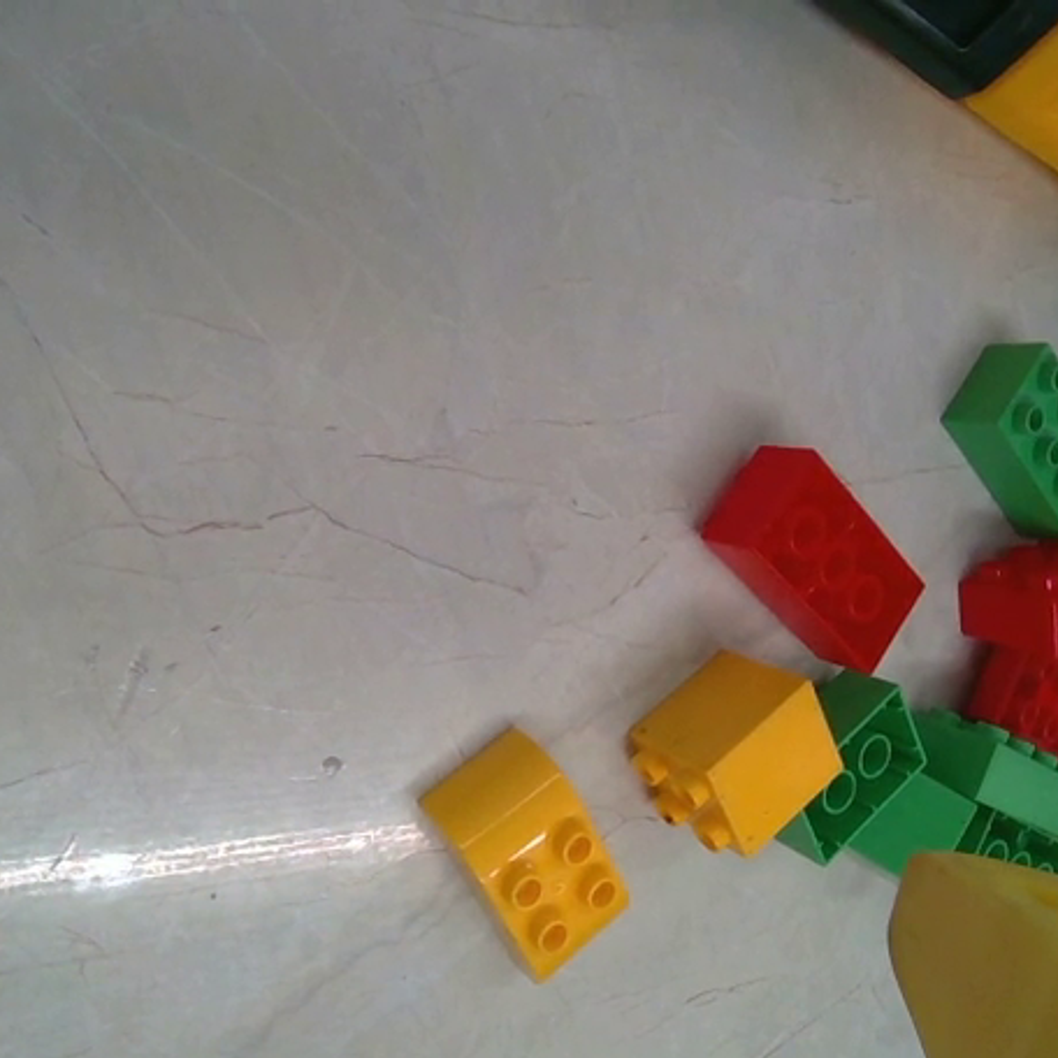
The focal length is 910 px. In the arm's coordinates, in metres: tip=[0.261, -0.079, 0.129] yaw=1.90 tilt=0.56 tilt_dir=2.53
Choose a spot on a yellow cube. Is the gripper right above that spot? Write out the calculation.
Yellow cube: at (734, 752)
Where the gripper would land: (189, 662)
Gap right in the image ≈ 0.125 m
Gap up in the image ≈ -0.031 m
Image right, in the arm's axes = (cos(yaw), sin(yaw)) = (cos(1.90), sin(1.90)) = (-0.323, 0.946)
Image up, in the arm's axes = (-sin(yaw), cos(yaw)) = (-0.946, -0.323)
Move = gap right · image right + gap up · image up = 0.125 · (-0.323, 0.946) + (-0.031) · (-0.946, -0.323) = (-0.011, 0.128) m
New position = tip + move = (0.261, -0.079) + (-0.011, 0.128) = (0.250, 0.049) m
Distance to move = √((-0.011)² + 0.128²) = 0.128 m
Lined up (within 0.02 m)? 0.128 ≥ 0.02, so no
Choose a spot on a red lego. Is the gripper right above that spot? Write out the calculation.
Red lego: at (785, 523)
Where the gripper would land: (189, 662)
Gap right in the image ≈ 0.146 m
Gap up in the image ≈ 0.024 m
Image right, in the arm's axes = (cos(yaw), sin(yaw)) = (cos(1.90), sin(1.90)) = (-0.323, 0.946)
Image up, in the arm's axes = (-sin(yaw), cos(yaw)) = (-0.946, -0.323)
Move = gap right · image right + gap up · image up = 0.146 · (-0.323, 0.946) + 0.024 · (-0.946, -0.323) = (-0.070, 0.130) m
New position = tip + move = (0.261, -0.079) + (-0.070, 0.130) = (0.191, 0.051) m
Distance to move = √((-0.070)² + 0.130²) = 0.148 m
Lined up (within 0.02 m)? 0.148 ≥ 0.02, so no
